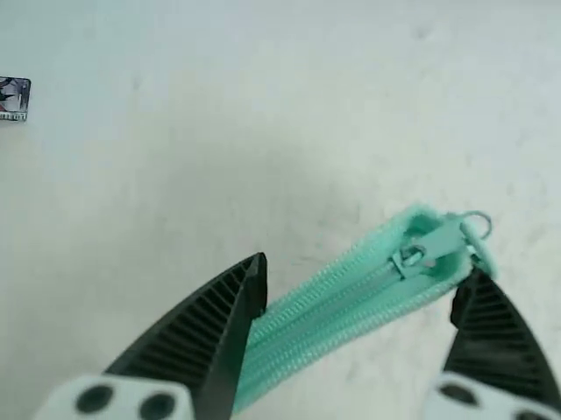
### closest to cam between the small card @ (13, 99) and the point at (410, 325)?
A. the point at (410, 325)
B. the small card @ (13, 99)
A

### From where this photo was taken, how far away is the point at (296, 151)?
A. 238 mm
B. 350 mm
B

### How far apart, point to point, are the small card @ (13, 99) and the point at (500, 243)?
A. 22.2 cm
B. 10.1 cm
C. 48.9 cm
C

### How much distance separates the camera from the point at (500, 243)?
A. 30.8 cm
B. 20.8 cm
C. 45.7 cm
A

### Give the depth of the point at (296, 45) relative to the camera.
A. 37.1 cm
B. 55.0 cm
A

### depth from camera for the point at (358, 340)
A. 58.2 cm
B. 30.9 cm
B

